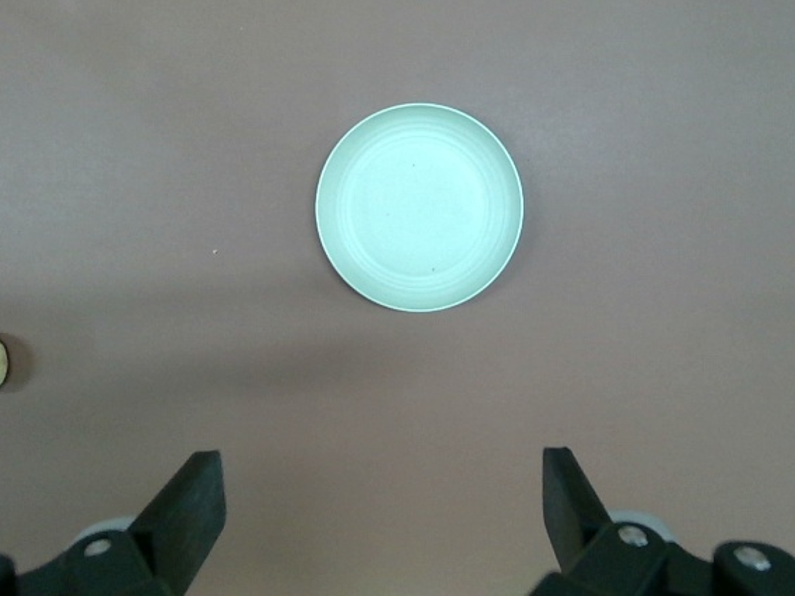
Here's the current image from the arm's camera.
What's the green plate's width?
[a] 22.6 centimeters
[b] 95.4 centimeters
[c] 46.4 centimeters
[a] 22.6 centimeters
